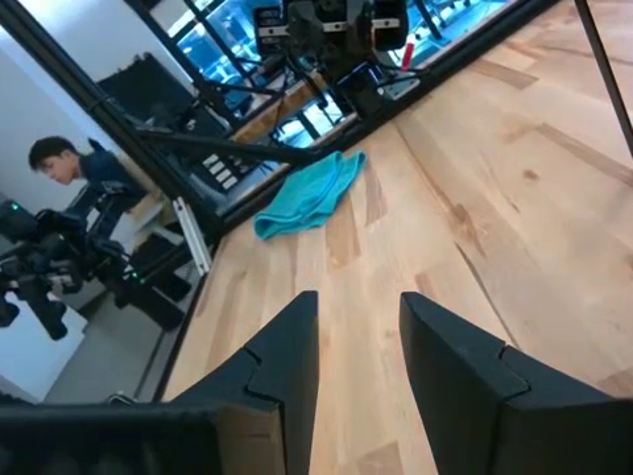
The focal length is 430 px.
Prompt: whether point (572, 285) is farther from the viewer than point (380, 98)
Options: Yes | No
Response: No

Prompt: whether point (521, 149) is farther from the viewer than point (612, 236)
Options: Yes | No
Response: Yes

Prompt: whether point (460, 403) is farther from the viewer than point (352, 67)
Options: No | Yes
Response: No

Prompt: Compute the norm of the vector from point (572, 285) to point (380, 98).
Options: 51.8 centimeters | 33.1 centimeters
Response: 51.8 centimeters

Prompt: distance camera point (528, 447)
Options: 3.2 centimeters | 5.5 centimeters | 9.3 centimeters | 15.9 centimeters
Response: 5.5 centimeters

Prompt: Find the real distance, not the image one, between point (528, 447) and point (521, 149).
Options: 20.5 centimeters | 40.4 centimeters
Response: 40.4 centimeters

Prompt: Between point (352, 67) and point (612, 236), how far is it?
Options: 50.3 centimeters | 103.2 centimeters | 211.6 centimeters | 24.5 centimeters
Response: 50.3 centimeters

